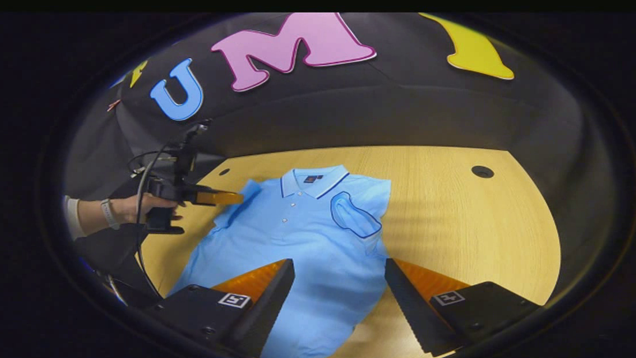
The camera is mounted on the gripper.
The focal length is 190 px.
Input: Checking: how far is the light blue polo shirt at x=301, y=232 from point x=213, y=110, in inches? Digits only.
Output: 21.3
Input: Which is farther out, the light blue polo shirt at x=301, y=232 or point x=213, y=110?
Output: point x=213, y=110
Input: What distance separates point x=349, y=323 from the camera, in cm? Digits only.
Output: 17.7
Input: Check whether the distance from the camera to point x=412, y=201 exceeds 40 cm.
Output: No.
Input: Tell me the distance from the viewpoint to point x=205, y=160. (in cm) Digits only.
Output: 75.1
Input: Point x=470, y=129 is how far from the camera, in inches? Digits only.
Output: 14.0
